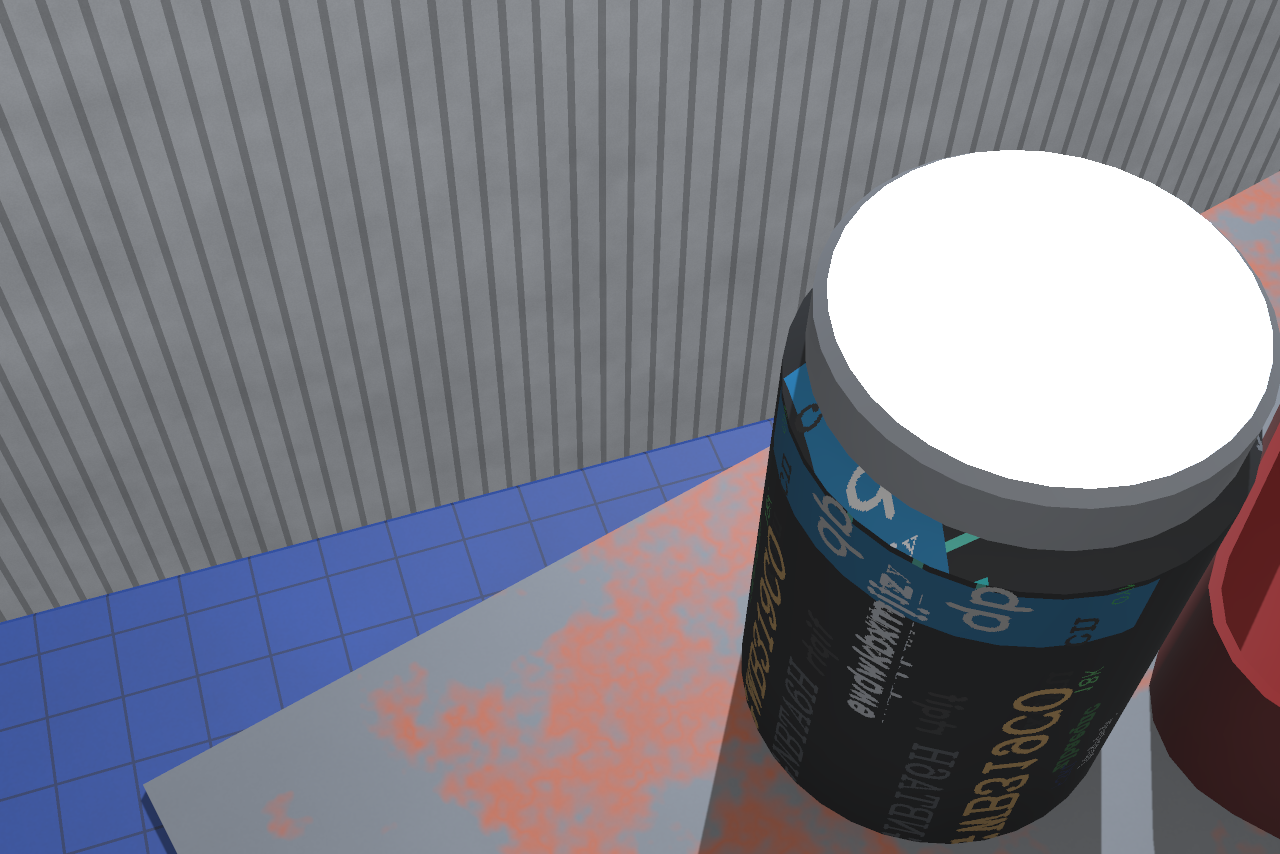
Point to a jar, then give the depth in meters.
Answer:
[995,483], 0.220 meters

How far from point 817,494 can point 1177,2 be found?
70.9 cm

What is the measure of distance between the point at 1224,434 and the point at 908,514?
1.80 inches

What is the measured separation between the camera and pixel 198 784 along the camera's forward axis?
0.320 m

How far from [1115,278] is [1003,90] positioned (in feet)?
2.168

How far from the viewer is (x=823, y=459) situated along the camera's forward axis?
24.3 centimetres

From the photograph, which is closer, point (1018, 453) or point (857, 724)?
point (1018, 453)

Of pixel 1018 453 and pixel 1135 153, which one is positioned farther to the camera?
pixel 1135 153

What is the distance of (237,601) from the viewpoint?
348 millimetres

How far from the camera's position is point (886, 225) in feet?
0.810

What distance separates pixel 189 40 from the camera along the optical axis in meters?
0.674

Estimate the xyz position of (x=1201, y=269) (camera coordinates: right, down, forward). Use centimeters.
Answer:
(8.6, -2.4, 24.3)

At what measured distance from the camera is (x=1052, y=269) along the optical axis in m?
0.242

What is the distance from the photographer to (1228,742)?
30.6cm

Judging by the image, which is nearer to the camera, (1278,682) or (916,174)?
(916,174)

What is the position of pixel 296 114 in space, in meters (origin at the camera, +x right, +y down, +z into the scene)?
(-0.156, -0.142, 0.724)

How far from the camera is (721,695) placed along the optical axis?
33.3 cm

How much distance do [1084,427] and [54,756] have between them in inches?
8.64
